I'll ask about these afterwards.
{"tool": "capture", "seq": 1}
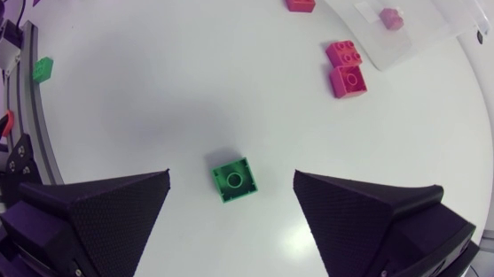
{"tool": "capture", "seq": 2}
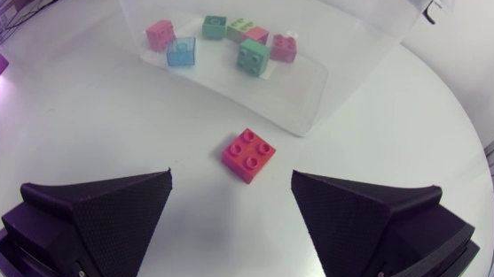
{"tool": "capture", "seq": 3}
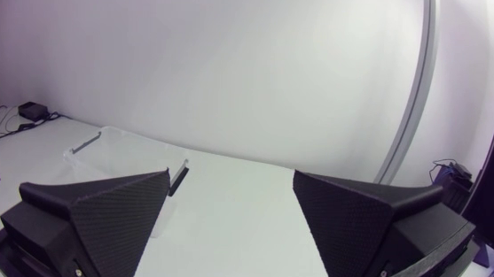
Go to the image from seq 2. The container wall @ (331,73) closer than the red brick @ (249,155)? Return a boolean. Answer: true
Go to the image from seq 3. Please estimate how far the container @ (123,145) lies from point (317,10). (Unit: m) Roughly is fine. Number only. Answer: 0.78
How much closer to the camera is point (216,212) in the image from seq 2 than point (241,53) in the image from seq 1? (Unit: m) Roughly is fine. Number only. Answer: 0.06
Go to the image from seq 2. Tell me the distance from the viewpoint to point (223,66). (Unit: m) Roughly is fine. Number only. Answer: 0.17
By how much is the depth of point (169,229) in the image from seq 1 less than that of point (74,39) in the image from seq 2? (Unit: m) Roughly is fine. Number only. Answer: 0.05
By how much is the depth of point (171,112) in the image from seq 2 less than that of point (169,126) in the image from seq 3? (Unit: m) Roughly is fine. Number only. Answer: 0.60
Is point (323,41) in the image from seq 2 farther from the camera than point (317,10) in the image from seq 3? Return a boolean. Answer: false
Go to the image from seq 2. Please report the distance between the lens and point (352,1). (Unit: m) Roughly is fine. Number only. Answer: 0.07
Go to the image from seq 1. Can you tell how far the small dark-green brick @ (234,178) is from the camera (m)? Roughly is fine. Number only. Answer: 0.18
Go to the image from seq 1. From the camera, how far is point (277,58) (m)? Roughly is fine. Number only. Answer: 0.21
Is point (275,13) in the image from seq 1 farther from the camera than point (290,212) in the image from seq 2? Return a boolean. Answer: true
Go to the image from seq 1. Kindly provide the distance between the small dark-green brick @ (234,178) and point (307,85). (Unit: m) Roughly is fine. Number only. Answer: 0.12
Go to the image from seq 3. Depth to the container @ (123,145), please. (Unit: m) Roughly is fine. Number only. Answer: 0.49
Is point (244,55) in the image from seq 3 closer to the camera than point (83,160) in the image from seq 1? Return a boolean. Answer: false
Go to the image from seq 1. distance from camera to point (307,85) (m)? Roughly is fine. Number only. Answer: 0.21
